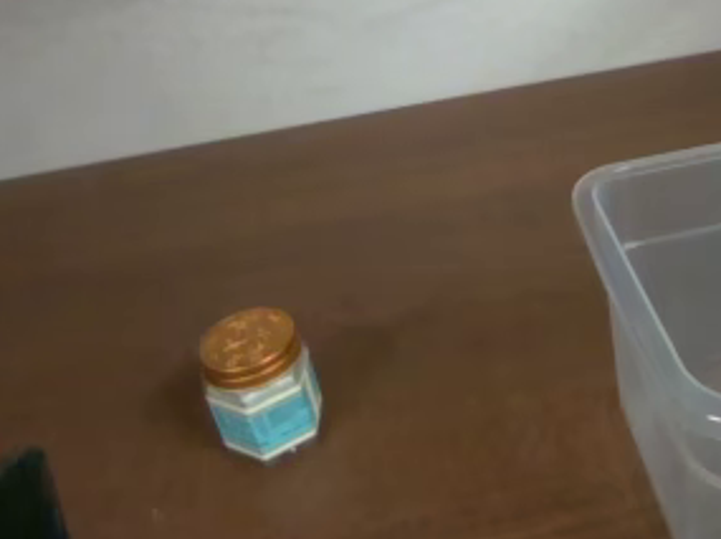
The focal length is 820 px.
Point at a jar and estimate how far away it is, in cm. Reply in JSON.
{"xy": [264, 396], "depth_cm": 31.5}
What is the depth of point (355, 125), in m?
0.605
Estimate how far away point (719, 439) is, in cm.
19.7
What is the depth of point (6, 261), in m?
0.503
